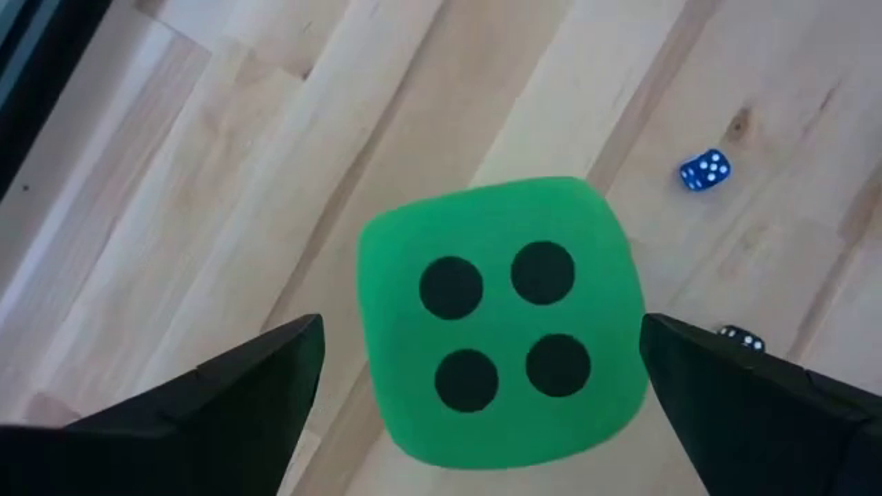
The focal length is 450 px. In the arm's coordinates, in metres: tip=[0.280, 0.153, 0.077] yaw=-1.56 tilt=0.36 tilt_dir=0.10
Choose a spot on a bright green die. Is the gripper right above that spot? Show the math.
Bright green die: pixel (498, 317)
Going straight down, the gripper lands at: (484, 322)
Error right in the picture ≈ 0.003 m
Error up in the picture ≈ 0.001 m
Picture right, in the arm's axes = (cos(yaw), sin(yaw)) = (cos(-1.56), sin(-1.56)) = (0.011, -1.000)
Picture up, in the arm's axes = (-sin(yaw), cos(yaw)) = (1.000, 0.011)
Move = error right × picture right + error up × picture up = 0.003 × (0.011, -1.000) + 0.001 × (1.000, 0.011) = (0.001, -0.003) m
New position = tip + move = (0.280, 0.153) + (0.001, -0.003) = (0.281, 0.150) m
Length of the move = √(0.001² + (-0.003)²) = 0.003 m
Lined up (within 0.02 m)? 0.003 < 0.02, so yes
